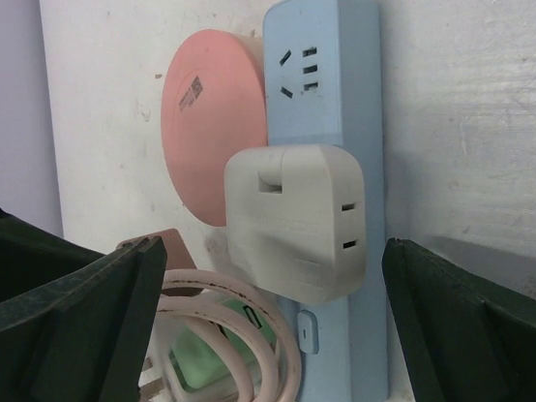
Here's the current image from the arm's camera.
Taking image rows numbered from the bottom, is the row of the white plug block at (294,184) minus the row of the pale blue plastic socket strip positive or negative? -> negative
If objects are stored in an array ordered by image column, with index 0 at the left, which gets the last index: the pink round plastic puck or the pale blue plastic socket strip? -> the pale blue plastic socket strip
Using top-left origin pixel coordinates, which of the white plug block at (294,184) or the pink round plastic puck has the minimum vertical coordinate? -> the pink round plastic puck
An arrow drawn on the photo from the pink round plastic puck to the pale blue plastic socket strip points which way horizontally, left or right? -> right
